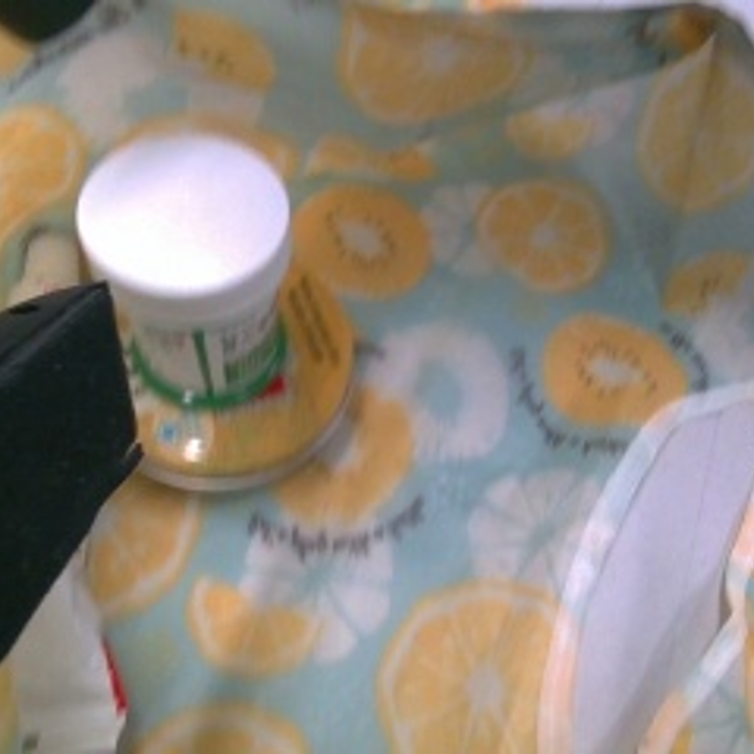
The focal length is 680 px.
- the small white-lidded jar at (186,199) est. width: 3.5 centimetres.
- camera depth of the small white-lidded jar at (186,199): 13.5 centimetres.
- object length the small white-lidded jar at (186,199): 6.3 centimetres.
